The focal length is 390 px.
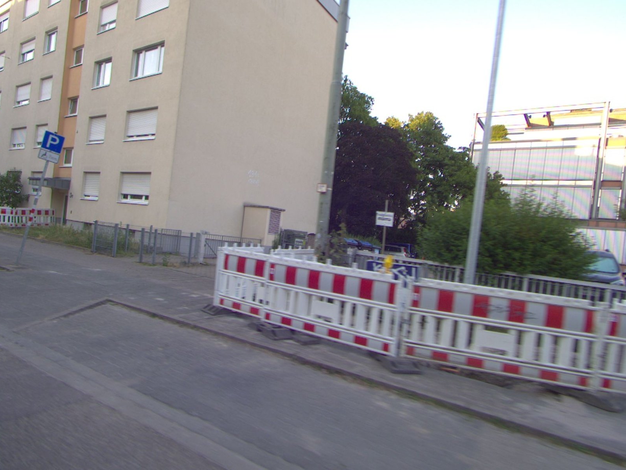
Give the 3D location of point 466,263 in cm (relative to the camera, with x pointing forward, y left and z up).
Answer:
(856, -338, -62)

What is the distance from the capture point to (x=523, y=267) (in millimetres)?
8373

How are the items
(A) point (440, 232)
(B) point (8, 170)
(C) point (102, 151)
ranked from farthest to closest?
(B) point (8, 170), (C) point (102, 151), (A) point (440, 232)

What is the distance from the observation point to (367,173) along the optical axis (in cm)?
2496

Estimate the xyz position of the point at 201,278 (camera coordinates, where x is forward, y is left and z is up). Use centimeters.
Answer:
(1068, 311, -118)

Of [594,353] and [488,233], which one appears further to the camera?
[488,233]

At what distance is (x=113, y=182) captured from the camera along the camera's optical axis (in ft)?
60.0

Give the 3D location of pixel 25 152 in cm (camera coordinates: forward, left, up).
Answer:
(2410, 1818, 500)

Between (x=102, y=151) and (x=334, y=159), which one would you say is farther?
(x=102, y=151)

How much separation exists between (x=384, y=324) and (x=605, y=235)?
3939 cm

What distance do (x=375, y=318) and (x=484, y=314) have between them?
3205mm

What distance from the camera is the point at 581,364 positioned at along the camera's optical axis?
5609mm

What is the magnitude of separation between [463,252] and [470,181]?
27.8 m

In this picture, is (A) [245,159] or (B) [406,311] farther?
(A) [245,159]

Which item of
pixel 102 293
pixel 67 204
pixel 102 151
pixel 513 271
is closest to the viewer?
pixel 102 293

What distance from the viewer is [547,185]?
39.9 metres

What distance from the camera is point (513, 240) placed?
330 inches

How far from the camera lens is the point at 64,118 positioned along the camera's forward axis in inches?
866

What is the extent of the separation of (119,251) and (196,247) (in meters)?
2.84

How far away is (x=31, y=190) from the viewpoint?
77.3ft

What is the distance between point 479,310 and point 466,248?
4209mm

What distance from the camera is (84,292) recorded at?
7108mm

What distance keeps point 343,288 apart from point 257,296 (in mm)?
3584
